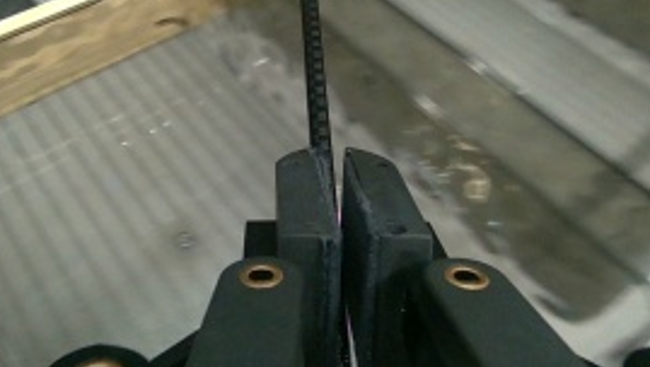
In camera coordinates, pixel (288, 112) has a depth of 25.5 cm.
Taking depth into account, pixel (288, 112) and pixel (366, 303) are 18.4 cm apart.
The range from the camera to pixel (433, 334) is 6.9 cm.
